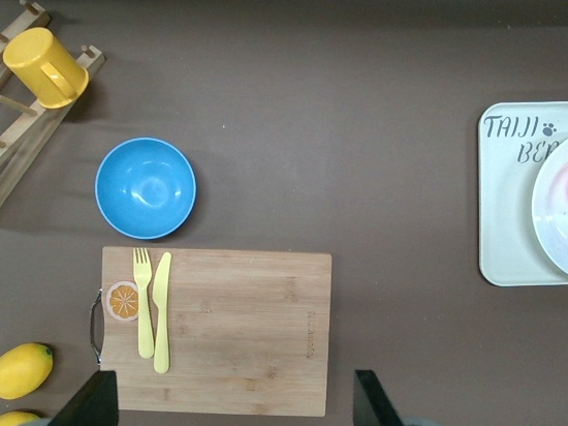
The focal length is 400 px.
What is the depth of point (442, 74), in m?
0.584
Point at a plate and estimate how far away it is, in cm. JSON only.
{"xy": [558, 224], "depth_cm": 58.5}
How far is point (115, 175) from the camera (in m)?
0.550
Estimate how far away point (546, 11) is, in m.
0.582
